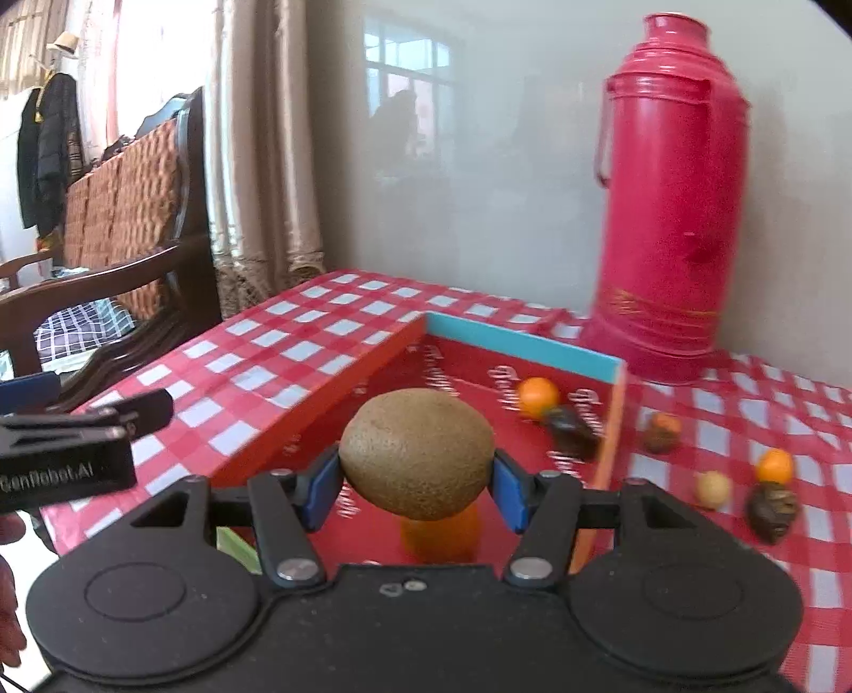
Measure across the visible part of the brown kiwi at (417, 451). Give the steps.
Physical size ≈ 4.2 cm
Opposite edges: (388, 511), (447, 393)
Size in pixels = √((447 − 388)² + (511 − 393)²) = 132 px
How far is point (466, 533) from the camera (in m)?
0.185
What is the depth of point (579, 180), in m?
0.431
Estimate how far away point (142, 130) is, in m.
0.799
